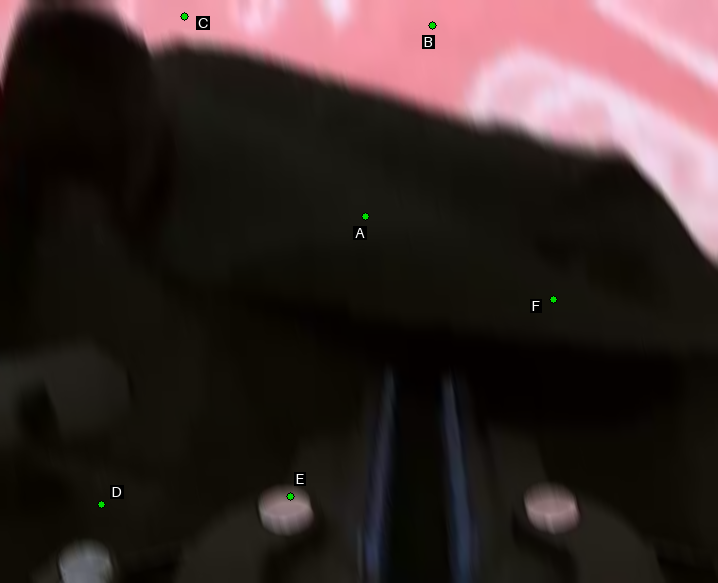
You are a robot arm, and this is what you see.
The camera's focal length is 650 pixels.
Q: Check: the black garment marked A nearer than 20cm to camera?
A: Yes
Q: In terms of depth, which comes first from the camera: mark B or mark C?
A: Mark B
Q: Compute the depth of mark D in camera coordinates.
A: Approx. 13.0cm
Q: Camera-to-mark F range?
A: Approx. 10.3cm
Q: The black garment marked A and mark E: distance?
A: Approx. 5.3cm
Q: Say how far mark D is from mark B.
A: Approx. 13.3cm
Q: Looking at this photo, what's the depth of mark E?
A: Approx. 8.3cm
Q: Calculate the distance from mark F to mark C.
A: Approx. 15.0cm
